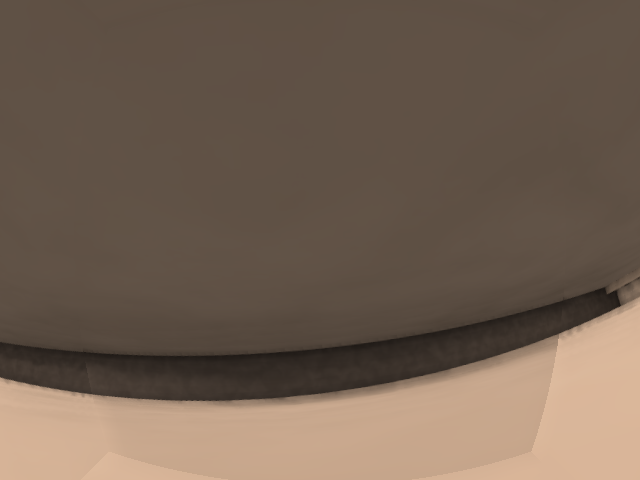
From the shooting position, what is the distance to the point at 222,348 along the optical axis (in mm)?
864

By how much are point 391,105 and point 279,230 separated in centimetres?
15.9

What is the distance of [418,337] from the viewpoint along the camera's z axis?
3.662ft

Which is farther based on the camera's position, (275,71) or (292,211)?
(292,211)

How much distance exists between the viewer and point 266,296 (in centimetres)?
46.0

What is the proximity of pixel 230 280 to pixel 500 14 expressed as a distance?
38.3 cm

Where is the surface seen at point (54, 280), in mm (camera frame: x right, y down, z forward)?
(-373, 57, 326)

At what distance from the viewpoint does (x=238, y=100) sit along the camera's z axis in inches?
6.17

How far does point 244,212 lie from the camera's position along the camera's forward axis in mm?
256

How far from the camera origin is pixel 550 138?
20.5 cm

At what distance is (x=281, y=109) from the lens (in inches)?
6.59

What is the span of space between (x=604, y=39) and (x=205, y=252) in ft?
1.286

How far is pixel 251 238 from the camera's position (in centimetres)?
29.7

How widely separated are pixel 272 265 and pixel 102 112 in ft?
0.830

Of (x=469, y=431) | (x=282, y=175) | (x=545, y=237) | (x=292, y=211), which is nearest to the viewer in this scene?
(x=469, y=431)

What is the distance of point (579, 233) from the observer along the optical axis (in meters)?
0.420

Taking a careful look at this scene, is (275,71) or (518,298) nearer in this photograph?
(275,71)

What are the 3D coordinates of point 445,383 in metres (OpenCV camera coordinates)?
(0.110, 0.126, 0.239)

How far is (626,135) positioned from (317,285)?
0.435 meters

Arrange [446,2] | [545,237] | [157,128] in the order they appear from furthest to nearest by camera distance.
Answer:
[545,237] > [157,128] > [446,2]

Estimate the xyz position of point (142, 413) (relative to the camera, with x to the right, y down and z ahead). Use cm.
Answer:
(-13.9, 13.6, 19.1)

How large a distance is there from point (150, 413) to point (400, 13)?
0.313 meters

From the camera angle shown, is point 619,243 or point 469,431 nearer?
point 469,431
